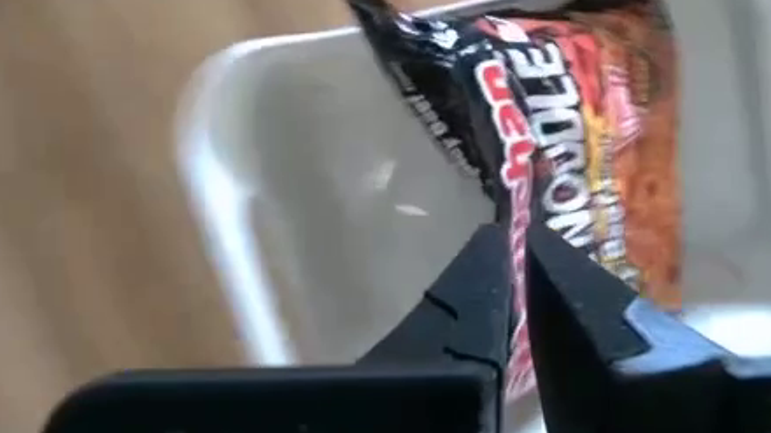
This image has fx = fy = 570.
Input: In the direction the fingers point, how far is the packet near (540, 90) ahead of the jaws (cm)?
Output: Roughly 5.7 cm ahead of the tips.
